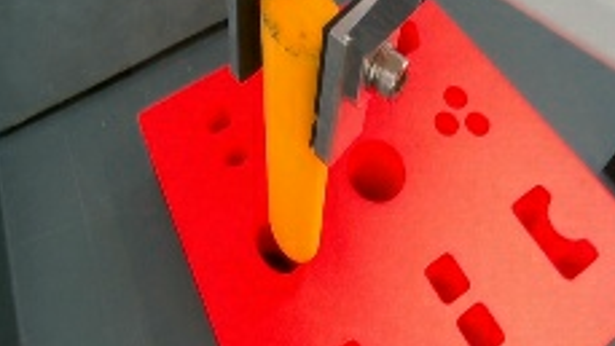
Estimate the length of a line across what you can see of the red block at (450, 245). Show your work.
True size ≈ 23.2 cm
Edge pixels: (214, 333), (602, 190)
Size in the image = √((602 − 214)² + (333 − 190)²) = 414 px
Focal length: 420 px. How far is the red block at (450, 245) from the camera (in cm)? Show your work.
Depth = focal length × true size / size in the image = 420 × 23.2 / 414 = 23.5 cm
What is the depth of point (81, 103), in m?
0.355
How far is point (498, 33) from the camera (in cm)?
37.5
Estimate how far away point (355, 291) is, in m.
0.223
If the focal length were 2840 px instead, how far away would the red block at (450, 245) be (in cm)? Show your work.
Depth = focal length × true size / size in the image = 2840 × 23.2 / 414 = 159.1 cm
